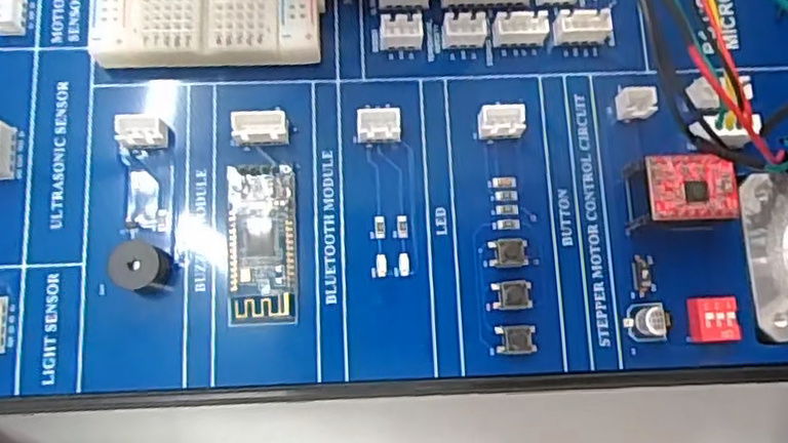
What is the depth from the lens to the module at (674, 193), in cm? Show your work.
Edge pixels: (625, 196), (737, 183)
Actual size across the view ≈ 2.7 cm
Apparent size = √((737 - 625)² + (196 - 183)²) = 113 px
Focal length ≈ 670 px
Depth = focal length · actual size / apparent size = 670 · 2.7 / 113 = 16.0 cm
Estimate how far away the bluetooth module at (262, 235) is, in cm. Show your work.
Edge pixels: (261, 165), (264, 322)
Actual size across the view ≈ 3.8 cm
Apparent size = √((264 - 261)² + (322 - 165)²) = 157 px
Depth = focal length · actual size / apparent size = 670 · 3.8 / 157 = 16.2 cm
